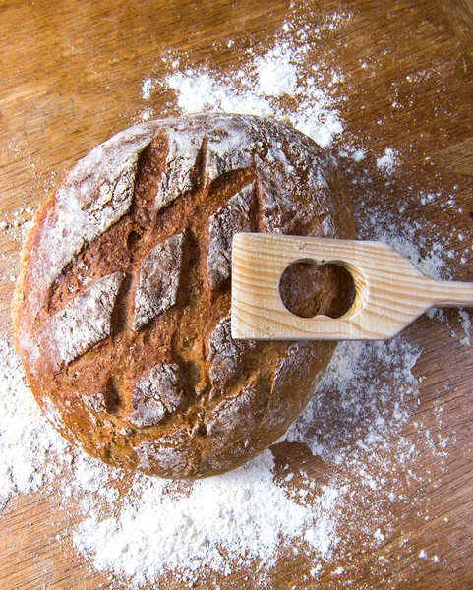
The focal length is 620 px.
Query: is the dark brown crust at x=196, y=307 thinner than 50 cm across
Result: Yes
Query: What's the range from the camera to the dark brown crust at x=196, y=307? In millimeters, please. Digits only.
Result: 379
